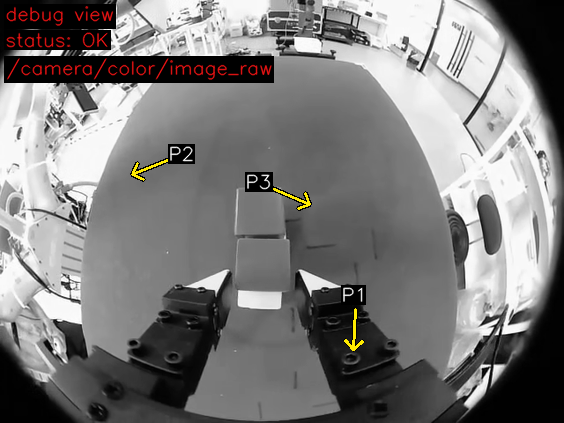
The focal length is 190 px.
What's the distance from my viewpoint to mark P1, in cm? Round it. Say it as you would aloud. Four centimetres
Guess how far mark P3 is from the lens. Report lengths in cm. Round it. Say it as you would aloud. Twenty-four centimetres
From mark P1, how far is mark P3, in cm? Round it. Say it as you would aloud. Twenty centimetres
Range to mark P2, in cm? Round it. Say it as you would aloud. Twenty-seven centimetres
